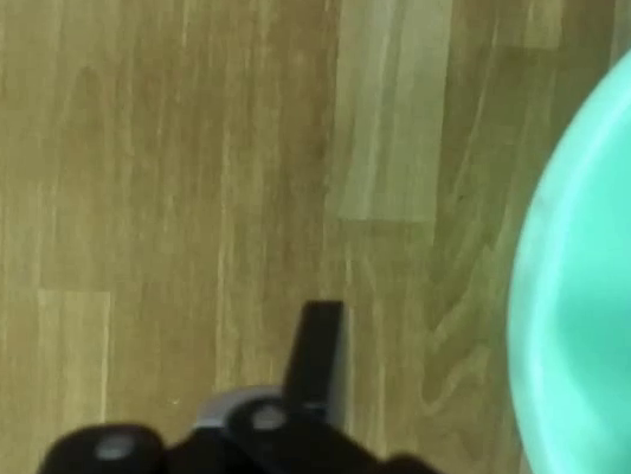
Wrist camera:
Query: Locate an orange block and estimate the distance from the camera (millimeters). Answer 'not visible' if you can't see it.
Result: not visible
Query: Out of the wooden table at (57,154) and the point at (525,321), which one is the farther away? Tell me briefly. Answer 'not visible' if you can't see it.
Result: Farther: the wooden table at (57,154)
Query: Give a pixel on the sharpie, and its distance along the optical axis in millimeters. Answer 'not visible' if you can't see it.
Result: not visible
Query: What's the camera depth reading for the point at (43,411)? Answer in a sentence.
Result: The point at (43,411) sits about 238mm away.
